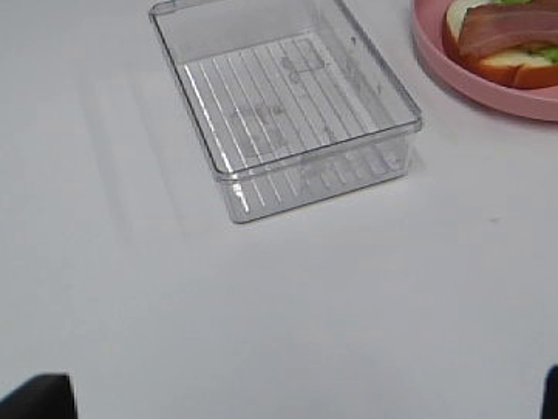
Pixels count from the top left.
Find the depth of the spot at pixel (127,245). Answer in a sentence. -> The spot at pixel (127,245) appears at a camera distance of 47.1 cm.
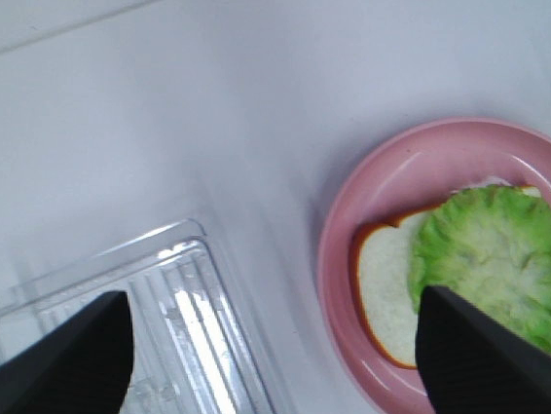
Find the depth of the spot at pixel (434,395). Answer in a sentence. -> The spot at pixel (434,395) appears at a camera distance of 11.2 cm.
